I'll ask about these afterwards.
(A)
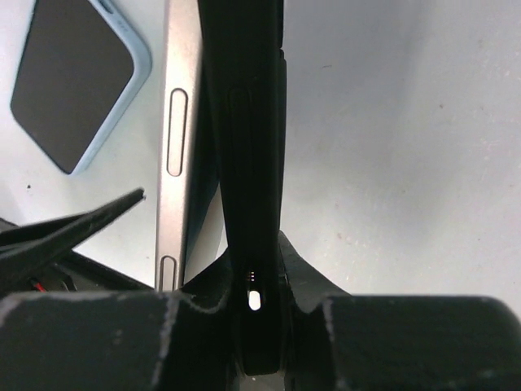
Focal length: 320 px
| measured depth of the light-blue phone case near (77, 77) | 210 mm. |
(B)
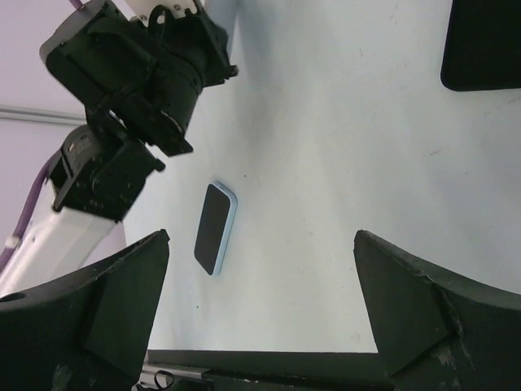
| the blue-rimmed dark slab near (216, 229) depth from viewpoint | 518 mm. |
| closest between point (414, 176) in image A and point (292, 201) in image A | Point (414, 176) in image A. |
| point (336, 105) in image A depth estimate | 155 mm. |
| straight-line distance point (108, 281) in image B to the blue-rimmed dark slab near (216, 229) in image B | 430 mm. |
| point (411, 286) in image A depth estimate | 188 mm. |
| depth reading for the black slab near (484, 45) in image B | 235 mm. |
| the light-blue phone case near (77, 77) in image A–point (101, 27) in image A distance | 46 mm. |
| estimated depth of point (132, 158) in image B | 264 mm. |
